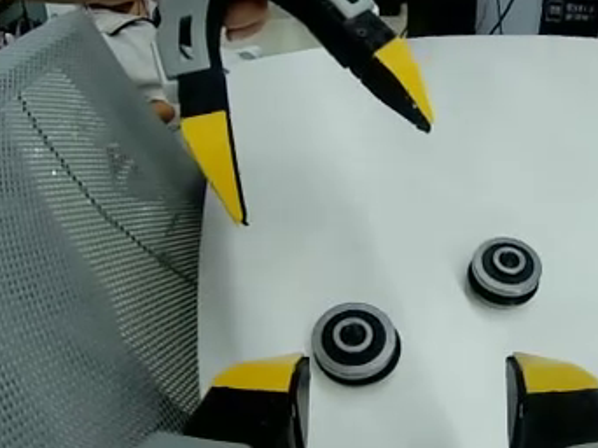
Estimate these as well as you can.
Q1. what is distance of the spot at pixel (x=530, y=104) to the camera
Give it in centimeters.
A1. 33.8 cm

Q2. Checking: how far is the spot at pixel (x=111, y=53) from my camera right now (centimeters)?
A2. 24.8 cm

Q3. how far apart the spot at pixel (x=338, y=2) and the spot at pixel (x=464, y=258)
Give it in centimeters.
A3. 16.6 cm

